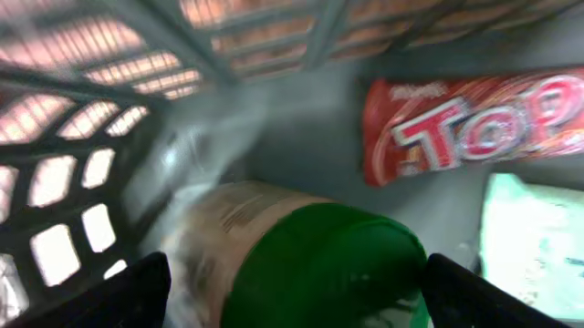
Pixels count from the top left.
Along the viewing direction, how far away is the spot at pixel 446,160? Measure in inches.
5.6
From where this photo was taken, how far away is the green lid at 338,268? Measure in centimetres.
7.5
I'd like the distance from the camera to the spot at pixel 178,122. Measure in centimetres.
14.7
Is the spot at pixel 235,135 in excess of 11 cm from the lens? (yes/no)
Yes.
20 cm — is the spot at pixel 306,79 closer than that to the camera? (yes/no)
Yes.
